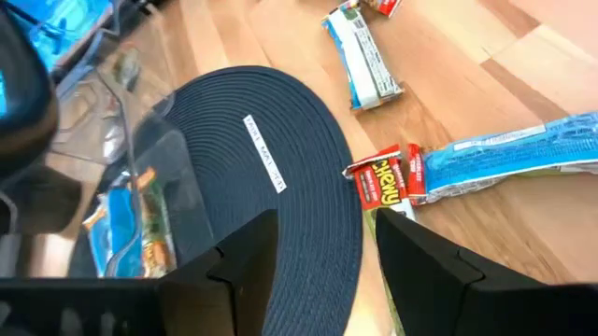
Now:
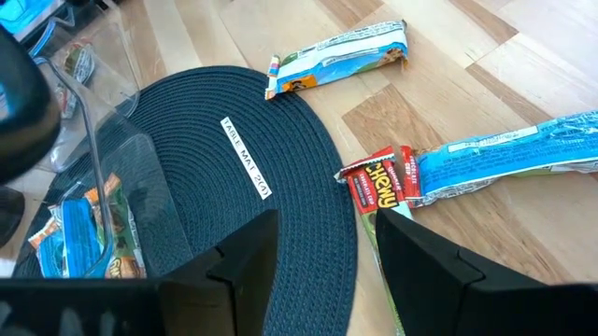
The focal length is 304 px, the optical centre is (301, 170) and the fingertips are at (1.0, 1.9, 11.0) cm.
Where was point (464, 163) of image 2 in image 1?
[468, 162]
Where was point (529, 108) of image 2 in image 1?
[544, 105]
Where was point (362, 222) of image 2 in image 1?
[365, 218]
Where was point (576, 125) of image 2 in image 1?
[587, 124]
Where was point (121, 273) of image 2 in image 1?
[154, 254]
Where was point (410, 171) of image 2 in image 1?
[415, 169]
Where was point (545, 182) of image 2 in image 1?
[554, 182]
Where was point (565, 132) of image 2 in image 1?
[575, 131]
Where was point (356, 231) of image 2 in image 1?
[361, 225]
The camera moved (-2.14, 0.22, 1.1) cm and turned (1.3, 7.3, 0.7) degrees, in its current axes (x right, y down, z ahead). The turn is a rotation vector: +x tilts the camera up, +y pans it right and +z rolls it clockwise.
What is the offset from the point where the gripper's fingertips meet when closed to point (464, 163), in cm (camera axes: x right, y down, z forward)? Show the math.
Match in image 1: (468, 162)
Lens distortion: small
Without the rotation = (468, 162) rotated by (-1.3, -7.3, -0.7) degrees = (421, 167)
Disparity in x = 421 - 464 = -43 px
Pixels from centre = 421 - 301 = 120 px
Depth = (focal length * move right - pixels from centre * move ahead) / disparity = (304 * (-2.14) - 120 * 1.1) / (-43) = (-650.56 - 132) / (-43) = -782.56 / (-43) = 18.2 cm
Right of the camera = (x - centre x) * depth / focal length = (464 - 301) * 18.2 / 304 = 9.8 cm
Down from the camera = (y - centre y) * depth / focal length = (163 - 170) * 18.2 / 304 = -0.4 cm
From the fingertips = (right, down, depth) - fingertips = (9.8, -0.4, 18.2) - (1.0, 1.9, 11.0) = (8.8, -2.3, 7.2) cm
Is that point where the fingertips would close? no
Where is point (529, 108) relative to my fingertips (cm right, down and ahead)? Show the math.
Match in image 1: (544, 105)
Lens distortion: small
Without the rotation = (544, 105) rotated by (-1.3, -7.3, -0.7) degrees = (485, 115)
Disparity in x = 485 - 529 = -44 px
Pixels from centre = 485 - 301 = 184 px
Depth = (focal length * move right - pixels from centre * move ahead) / disparity = (304 * (-2.14) - 184 * 1.1) / (-44) = (-650.56 - 202.4) / (-44) = -852.96 / (-44) = 19.4 cm
Right of the camera ~ 14.8 cm
Down from the camera ~ -4.0 cm
From the fingertips = (right, down, depth) - fingertips = (14.8, -4.0, 19.4) - (1.0, 1.9, 11.0) = (13.8, -5.9, 8.4) cm
Is that point where the fingertips would close? no
